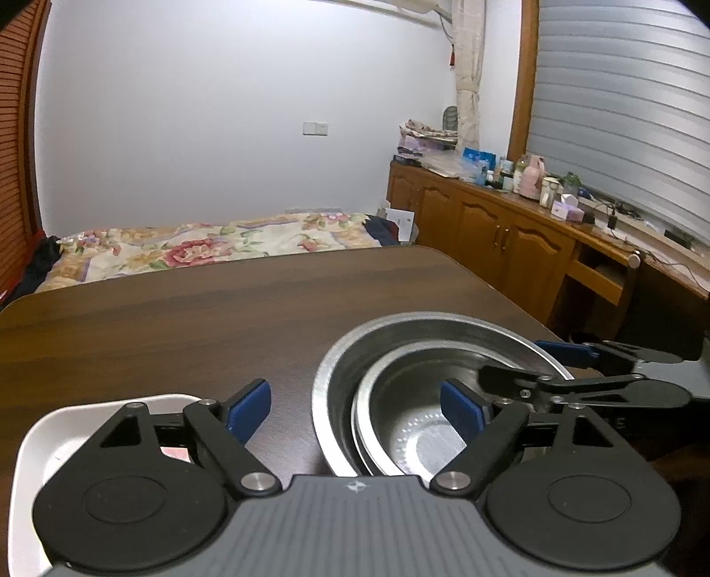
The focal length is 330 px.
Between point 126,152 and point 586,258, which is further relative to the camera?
point 126,152

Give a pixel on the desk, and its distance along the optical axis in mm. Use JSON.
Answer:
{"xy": [178, 320], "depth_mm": 301}

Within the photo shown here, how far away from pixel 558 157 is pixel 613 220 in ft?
1.888

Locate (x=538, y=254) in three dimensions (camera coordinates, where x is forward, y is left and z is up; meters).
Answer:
(1.289, -0.787, 0.239)

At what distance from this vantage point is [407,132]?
2.104m

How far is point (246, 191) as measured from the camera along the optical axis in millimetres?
2015

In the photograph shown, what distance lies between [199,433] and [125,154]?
2.253m

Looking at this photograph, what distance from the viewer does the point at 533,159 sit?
1457 millimetres

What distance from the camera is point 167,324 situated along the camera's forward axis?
29.3cm

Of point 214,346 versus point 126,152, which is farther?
point 126,152

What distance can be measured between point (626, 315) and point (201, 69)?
2.343 meters

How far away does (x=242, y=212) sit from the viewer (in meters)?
2.074

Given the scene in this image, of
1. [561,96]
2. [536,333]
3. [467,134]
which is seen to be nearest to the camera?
[536,333]

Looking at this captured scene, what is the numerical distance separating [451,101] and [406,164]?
0.755 meters

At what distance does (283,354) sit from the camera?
0.916 ft

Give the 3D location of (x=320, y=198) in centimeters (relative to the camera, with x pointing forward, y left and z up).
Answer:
(225.8, 27.6, 78.6)

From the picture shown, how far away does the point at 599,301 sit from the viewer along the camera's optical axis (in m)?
1.282

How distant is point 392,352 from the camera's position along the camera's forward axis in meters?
0.204
